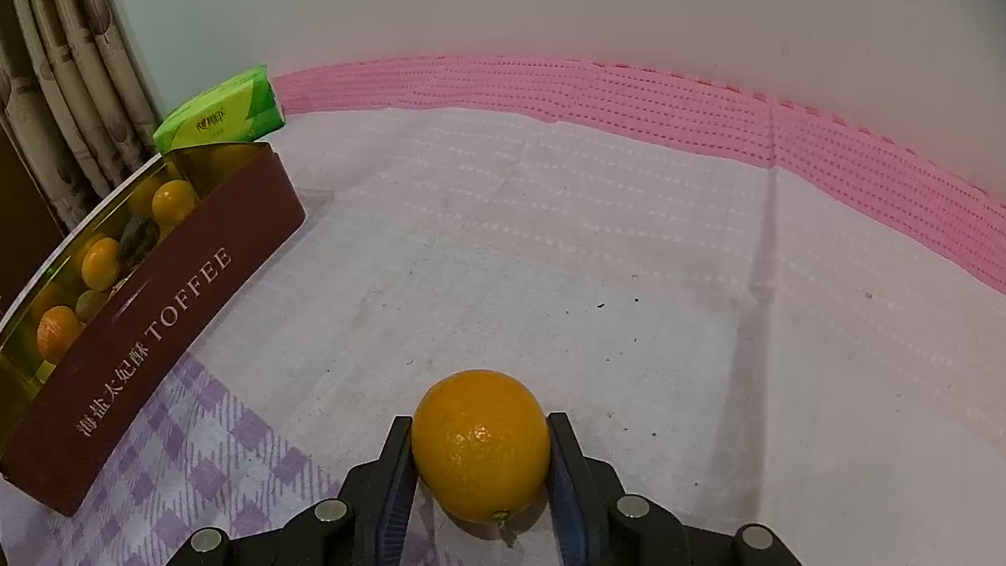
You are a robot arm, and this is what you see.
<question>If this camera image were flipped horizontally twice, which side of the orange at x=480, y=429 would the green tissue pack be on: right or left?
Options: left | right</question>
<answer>left</answer>
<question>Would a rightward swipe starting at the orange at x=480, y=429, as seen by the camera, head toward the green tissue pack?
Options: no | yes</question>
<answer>no</answer>
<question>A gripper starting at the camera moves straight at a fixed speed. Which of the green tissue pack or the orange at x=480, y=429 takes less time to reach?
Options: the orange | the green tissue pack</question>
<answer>the orange</answer>
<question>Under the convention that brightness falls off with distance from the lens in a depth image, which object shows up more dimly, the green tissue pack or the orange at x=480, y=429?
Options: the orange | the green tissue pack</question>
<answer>the green tissue pack</answer>
